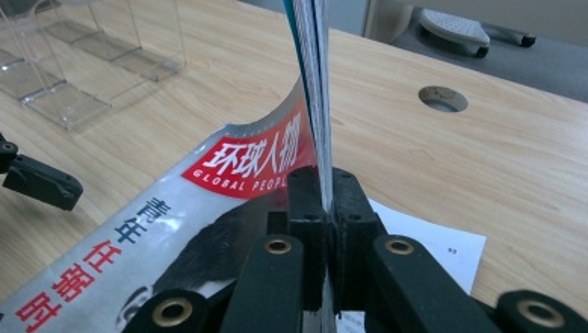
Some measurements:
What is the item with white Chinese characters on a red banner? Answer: It is a magazine.
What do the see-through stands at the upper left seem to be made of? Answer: They seem to be made of clear plastic.
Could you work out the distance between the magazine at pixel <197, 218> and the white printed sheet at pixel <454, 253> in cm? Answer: 17 centimetres
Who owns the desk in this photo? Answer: Can't tell from the photo.
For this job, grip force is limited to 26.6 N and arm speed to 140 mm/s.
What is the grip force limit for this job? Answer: The grip force limit is 26.6 N.
